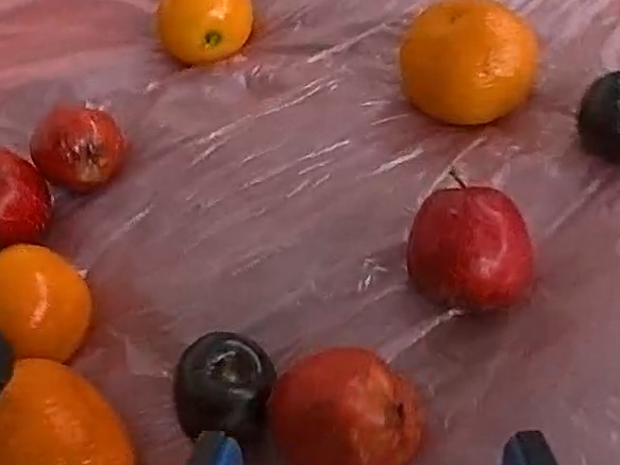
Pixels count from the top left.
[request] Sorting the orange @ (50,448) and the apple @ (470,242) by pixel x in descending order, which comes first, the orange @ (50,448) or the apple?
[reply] the apple
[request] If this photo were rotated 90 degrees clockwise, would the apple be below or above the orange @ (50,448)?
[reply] below
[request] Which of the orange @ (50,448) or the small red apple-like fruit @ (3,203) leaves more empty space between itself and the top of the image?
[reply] the orange
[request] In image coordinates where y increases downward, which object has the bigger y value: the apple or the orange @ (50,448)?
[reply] the orange
